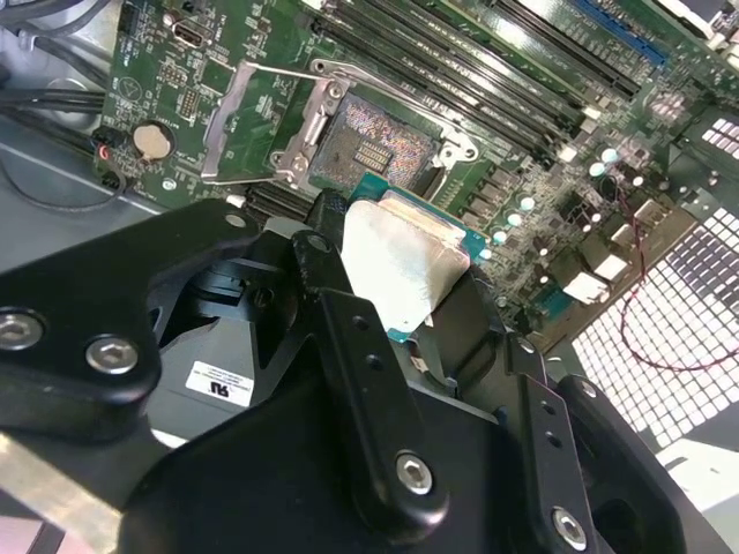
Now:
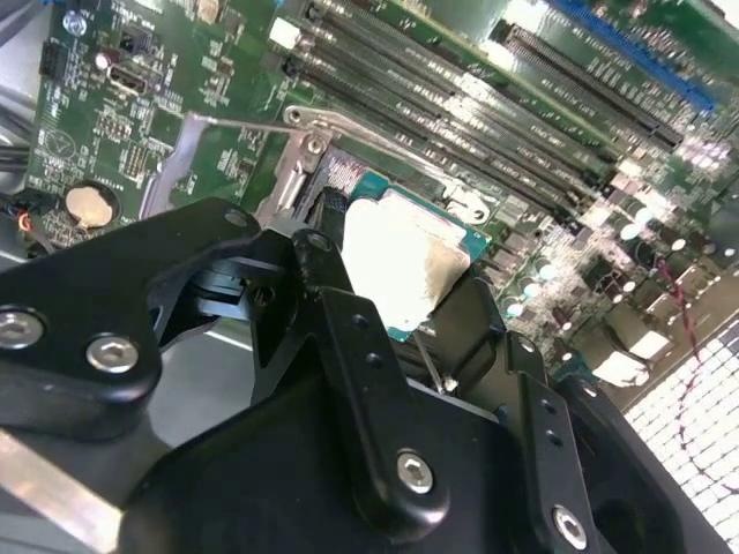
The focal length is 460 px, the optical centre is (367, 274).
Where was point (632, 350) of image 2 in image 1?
[597, 272]
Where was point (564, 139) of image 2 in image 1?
[541, 88]
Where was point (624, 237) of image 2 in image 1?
[592, 174]
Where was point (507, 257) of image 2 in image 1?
[493, 191]
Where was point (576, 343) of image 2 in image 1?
[553, 269]
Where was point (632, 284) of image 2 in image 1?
[598, 216]
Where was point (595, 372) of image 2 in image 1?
[566, 289]
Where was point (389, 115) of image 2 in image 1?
[396, 67]
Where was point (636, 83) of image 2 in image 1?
[602, 41]
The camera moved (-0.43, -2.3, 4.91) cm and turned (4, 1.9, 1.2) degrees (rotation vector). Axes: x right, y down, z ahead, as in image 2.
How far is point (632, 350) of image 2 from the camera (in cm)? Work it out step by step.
Same point in image 1: (597, 272)
Lens distortion: small
With the camera's turn undone = (597, 272) rotated by (-4, -1.9, -1.2) degrees = (579, 299)
Parallax in x = 579 - 632 = -53 px
Pixels from centre = 579 - 367 = 212 px
Depth = (focal length * move right - pixels from centre * move ahead) / parallax = (460 * (-0.43) - 212 * 4.91) / (-53) = (-197.8 - 1040.92) / (-53) = -1238.72 / (-53) = 23.4 cm
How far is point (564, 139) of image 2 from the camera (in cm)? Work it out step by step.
Same point in image 1: (541, 88)
Lens distortion: small
With the camera's turn undone = (541, 88) rotated by (-4, -1.9, -1.2) degrees = (516, 123)
Parallax in x = 516 - 564 = -48 px
Pixels from centre = 516 - 367 = 149 px
Depth = (focal length * move right - pixels from centre * move ahead) / parallax = (460 * (-0.43) - 149 * 4.91) / (-48) = (-197.8 - 731.59) / (-48) = -929.39 / (-48) = 19.4 cm
